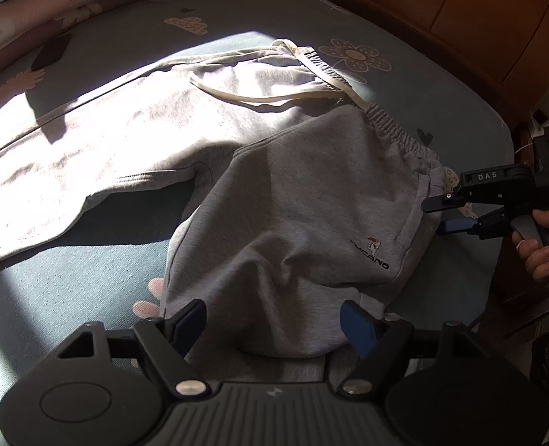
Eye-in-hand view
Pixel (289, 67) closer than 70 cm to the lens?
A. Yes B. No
A
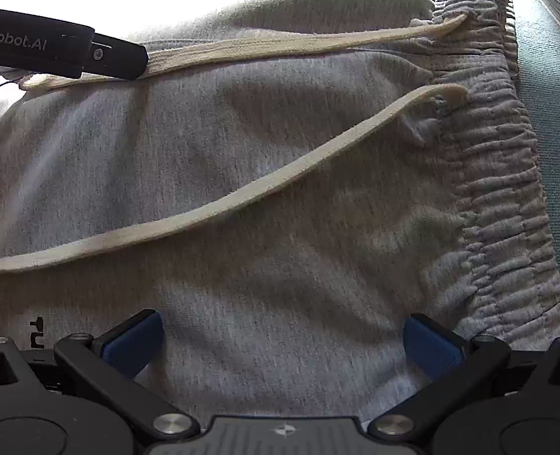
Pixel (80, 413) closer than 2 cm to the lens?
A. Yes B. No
B
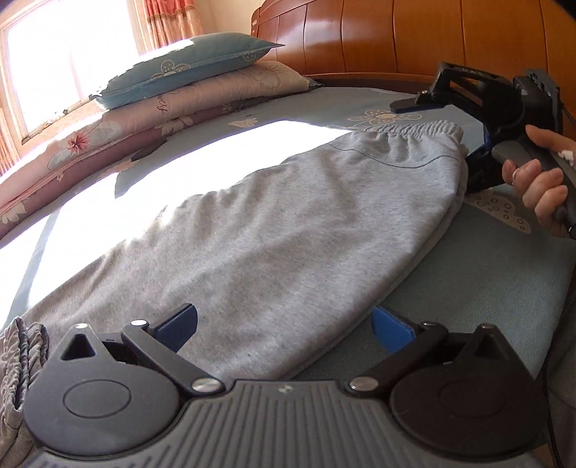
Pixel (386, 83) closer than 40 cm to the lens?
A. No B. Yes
A
